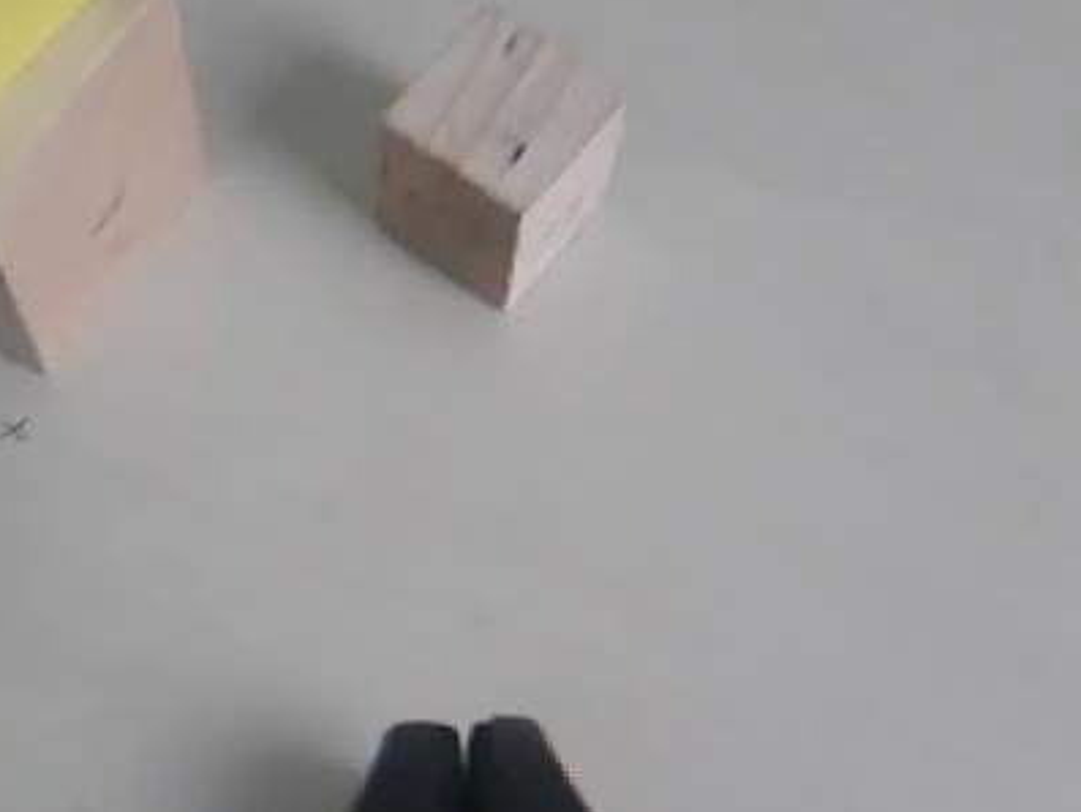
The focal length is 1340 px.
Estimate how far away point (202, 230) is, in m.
0.40
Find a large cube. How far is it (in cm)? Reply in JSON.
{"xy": [6, 230], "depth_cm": 31.9}
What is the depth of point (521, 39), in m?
0.37
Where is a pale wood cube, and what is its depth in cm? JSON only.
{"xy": [502, 140], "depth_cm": 35.4}
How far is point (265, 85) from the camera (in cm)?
42.3
